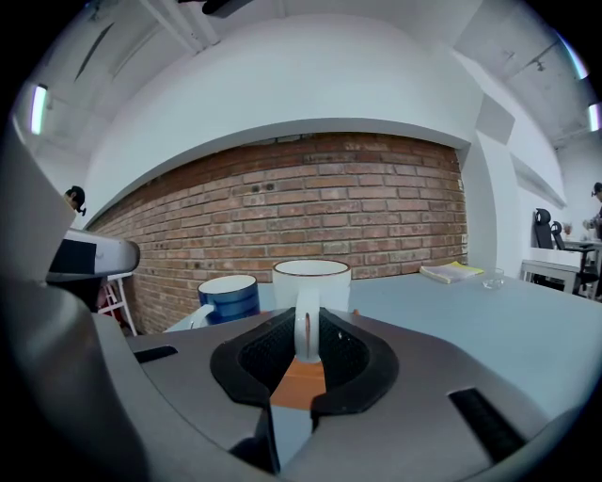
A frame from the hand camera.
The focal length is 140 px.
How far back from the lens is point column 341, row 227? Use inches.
23.4 inches

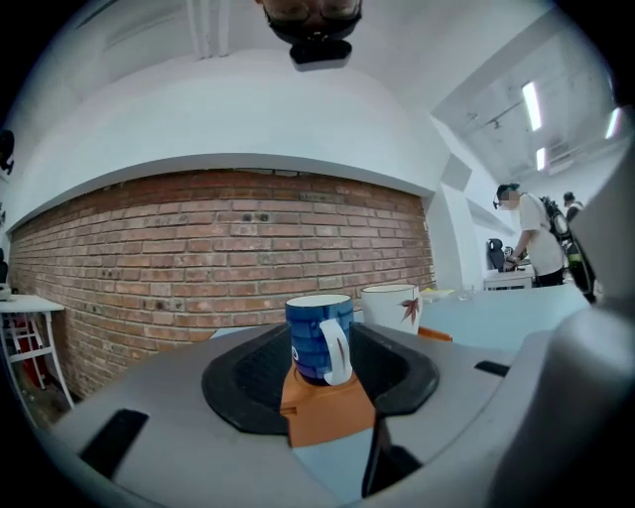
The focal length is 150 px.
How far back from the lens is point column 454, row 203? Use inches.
31.7 inches

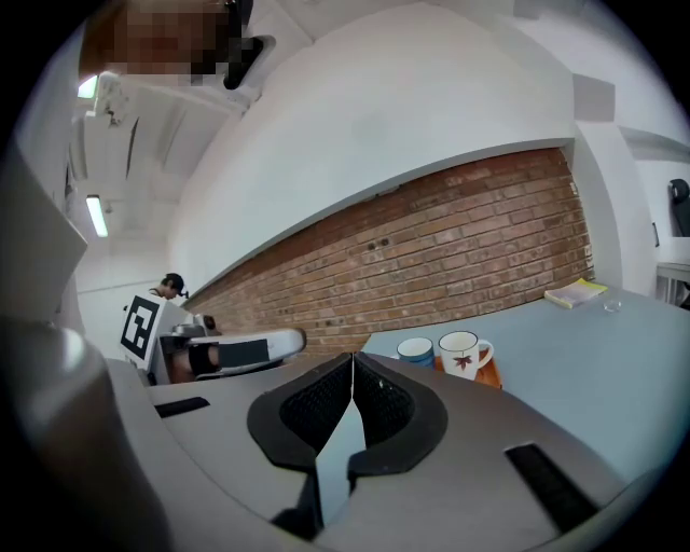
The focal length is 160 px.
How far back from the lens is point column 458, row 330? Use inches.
22.9 inches

